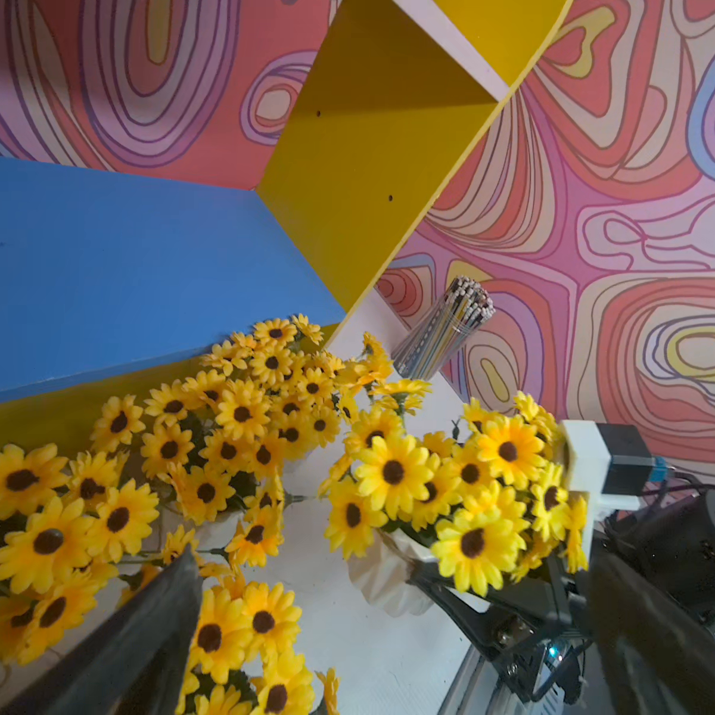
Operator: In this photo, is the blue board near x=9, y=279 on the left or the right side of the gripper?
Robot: Left
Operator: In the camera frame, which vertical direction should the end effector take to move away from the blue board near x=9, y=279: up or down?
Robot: Down
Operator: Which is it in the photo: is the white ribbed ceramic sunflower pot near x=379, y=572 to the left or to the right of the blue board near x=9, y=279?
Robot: Right
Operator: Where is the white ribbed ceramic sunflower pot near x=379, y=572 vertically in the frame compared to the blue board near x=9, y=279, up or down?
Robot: Down
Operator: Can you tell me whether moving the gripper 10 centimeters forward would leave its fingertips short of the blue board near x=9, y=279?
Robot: Yes
